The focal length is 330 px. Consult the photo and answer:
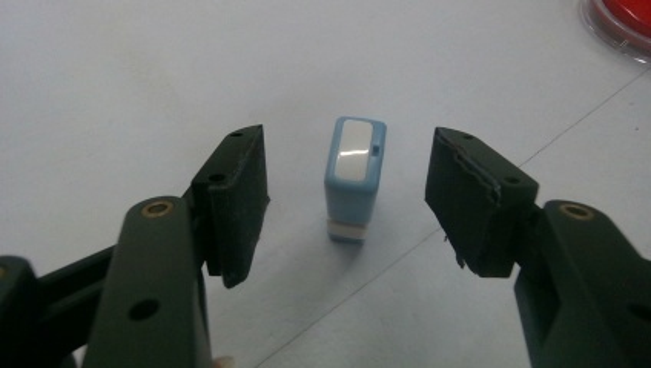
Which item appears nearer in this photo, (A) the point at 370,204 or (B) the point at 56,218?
(A) the point at 370,204

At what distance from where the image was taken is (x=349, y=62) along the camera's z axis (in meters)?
0.18

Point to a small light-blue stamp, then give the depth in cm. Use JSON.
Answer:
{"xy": [353, 178], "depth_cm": 8.4}

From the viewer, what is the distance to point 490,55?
175 millimetres

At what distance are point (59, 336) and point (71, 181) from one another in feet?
0.40

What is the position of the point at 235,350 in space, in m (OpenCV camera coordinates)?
(-0.032, 0.060, 0.119)

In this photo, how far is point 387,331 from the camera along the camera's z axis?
0.393 ft

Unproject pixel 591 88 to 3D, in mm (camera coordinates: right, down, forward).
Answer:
(132, -47, 163)

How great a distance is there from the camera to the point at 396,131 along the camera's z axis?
0.517 feet

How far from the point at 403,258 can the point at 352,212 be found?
45mm

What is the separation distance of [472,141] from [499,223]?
0.03 m

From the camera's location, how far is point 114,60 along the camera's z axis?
18.7 centimetres

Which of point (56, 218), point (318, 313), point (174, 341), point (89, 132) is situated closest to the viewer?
point (174, 341)

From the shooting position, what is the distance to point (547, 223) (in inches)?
2.69

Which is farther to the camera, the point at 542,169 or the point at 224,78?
the point at 224,78

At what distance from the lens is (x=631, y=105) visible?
157mm

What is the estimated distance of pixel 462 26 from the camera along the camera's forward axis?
186mm

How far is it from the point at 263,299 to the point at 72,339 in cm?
7.1
